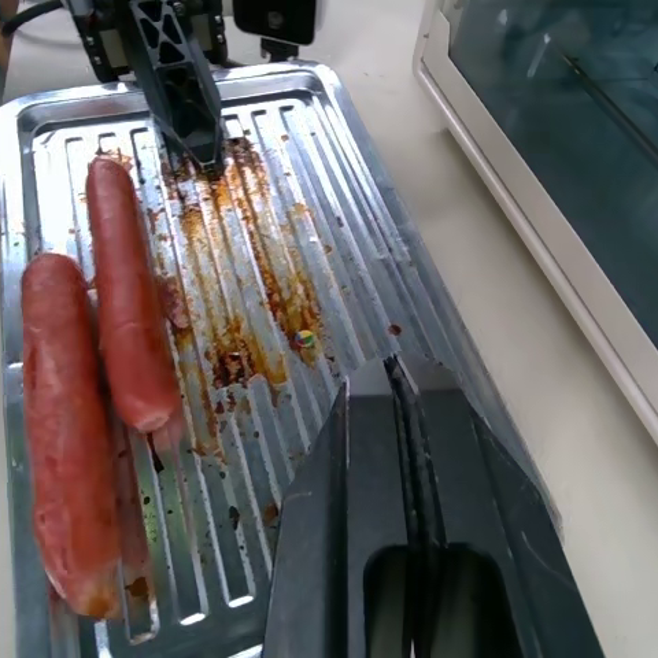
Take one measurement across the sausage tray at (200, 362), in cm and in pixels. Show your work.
Actual size ≈ 18.5 cm
Edge pixels: (4, 373), (473, 349)
Size in the image = √((473 - 4)² + (373 - 349)²) = 470 px
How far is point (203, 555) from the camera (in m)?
0.18
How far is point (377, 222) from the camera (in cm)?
26.7
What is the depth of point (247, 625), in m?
0.17
